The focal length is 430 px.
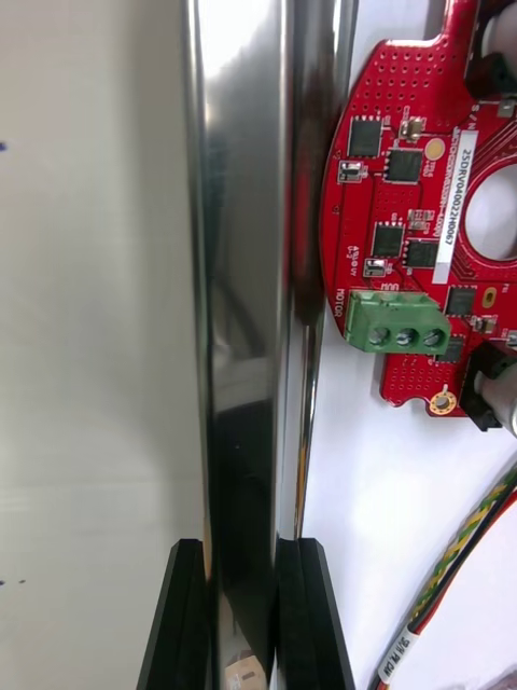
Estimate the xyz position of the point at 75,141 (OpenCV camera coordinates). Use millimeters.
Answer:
(-35, -41, 85)

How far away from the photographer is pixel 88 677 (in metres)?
0.149

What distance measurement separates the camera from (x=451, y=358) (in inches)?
4.48

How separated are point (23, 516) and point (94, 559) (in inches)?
0.99

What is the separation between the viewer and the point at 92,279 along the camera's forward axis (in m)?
0.096

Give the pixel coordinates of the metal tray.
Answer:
(243, 271)

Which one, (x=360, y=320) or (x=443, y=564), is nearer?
(x=360, y=320)

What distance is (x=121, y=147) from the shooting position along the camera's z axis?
3.42 inches

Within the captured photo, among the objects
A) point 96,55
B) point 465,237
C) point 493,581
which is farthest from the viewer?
point 493,581

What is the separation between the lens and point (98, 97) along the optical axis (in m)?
0.084

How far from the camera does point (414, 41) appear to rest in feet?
0.293

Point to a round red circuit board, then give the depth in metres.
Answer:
[397, 216], 0.098 metres

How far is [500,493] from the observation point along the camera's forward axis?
141mm

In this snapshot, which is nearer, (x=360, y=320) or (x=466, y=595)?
(x=360, y=320)

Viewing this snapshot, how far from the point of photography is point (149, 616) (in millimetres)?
141

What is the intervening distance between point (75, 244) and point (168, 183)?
0.024 metres

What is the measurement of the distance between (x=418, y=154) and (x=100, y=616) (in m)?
0.163

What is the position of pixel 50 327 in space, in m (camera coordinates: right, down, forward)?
(-0.047, -0.004, 0.099)

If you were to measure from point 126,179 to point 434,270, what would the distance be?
7.5cm
